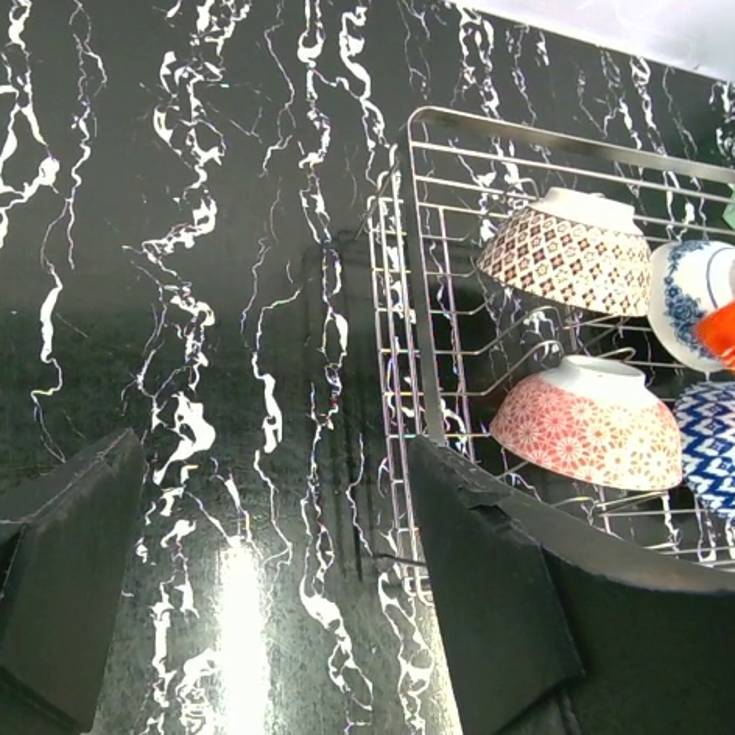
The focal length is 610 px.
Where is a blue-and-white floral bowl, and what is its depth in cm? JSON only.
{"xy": [727, 419], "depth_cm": 45.7}
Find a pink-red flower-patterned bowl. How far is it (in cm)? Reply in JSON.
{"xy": [583, 419], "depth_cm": 35.0}
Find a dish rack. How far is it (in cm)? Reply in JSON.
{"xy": [461, 337], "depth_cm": 47.3}
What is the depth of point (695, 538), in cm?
50.1
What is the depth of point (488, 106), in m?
0.552
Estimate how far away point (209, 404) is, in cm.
39.2
